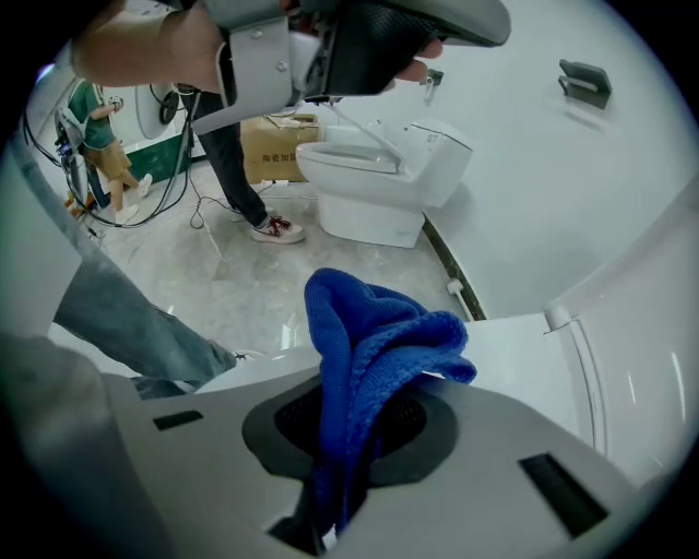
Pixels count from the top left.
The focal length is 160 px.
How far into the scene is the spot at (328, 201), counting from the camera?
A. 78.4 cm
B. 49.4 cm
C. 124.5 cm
A
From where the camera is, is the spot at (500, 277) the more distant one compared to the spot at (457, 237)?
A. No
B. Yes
A
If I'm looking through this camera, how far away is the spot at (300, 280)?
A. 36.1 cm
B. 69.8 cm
B
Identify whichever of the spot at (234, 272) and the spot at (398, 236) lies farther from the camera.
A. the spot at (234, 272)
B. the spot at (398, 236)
B
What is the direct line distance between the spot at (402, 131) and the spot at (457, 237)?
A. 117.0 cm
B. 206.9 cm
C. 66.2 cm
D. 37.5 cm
C
